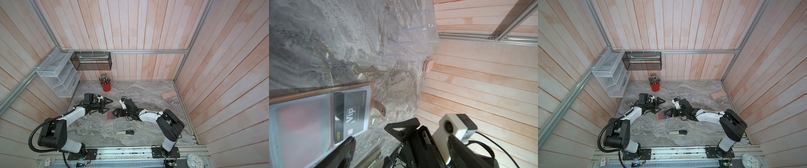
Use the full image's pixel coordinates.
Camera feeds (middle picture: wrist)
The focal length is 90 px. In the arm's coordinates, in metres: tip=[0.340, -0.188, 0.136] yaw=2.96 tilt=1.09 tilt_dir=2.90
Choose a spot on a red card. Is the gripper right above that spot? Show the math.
Red card: pixel (301, 116)
Going straight down, the gripper lands at: (331, 102)
Error right in the picture ~ -0.034 m
Error up in the picture ~ 0.005 m (as if seen from straight overhead; perspective puts the point's pixel below the landing spot)
Picture right, in the arm's axes = (cos(yaw), sin(yaw)) = (cos(2.96), sin(2.96)) = (-0.984, 0.181)
Picture up, in the arm's axes = (-sin(yaw), cos(yaw)) = (-0.181, -0.984)
Move = error right * picture right + error up * picture up = -0.034 * (-0.984, 0.181) + 0.005 * (-0.181, -0.984) = (0.033, -0.011) m
Goal = tip + move = (0.340, -0.188) + (0.033, -0.011) = (0.373, -0.199) m
Length of the move = sqrt(0.033**2 + (-0.011)**2) = 0.035 m
Lined up (within 0.02 m)? 0.035 >= 0.02, so no
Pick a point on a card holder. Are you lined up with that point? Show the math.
Card holder: pixel (362, 85)
Going straight down, the gripper lands at: (331, 102)
Error right in the picture ~ 0.058 m
Error up in the picture ~ -0.002 m
Picture right, in the arm's axes = (cos(yaw), sin(yaw)) = (cos(2.96), sin(2.96)) = (-0.984, 0.181)
Picture up, in the arm's axes = (-sin(yaw), cos(yaw)) = (-0.181, -0.984)
Move = error right * picture right + error up * picture up = 0.058 * (-0.984, 0.181) + (-0.002) * (-0.181, -0.984) = (-0.057, 0.012) m
Goal = tip + move = (0.340, -0.188) + (-0.057, 0.012) = (0.283, -0.176) m
Length of the move = sqrt((-0.057)**2 + 0.012**2) = 0.058 m
Lined up (within 0.02 m)? 0.058 >= 0.02, so no
